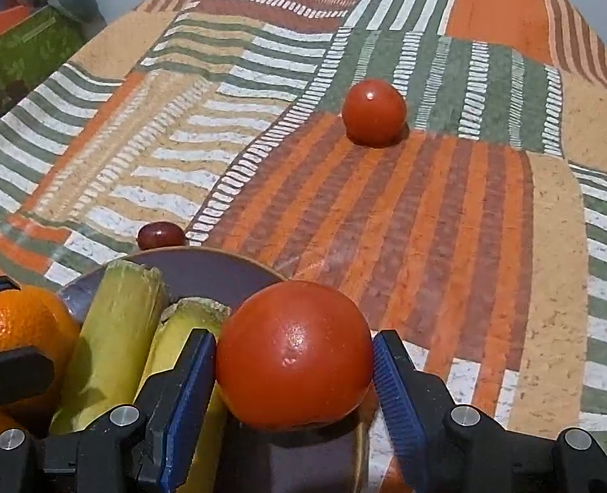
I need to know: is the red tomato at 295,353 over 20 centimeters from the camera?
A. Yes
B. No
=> B.
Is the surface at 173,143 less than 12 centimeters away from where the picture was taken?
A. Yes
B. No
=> B.
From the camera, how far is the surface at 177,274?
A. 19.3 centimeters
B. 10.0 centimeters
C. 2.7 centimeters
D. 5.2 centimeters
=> A.
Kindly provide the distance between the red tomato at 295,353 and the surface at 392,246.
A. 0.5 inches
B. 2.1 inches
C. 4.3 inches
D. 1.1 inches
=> C.
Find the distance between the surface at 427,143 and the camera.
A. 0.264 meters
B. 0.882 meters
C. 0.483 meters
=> A.
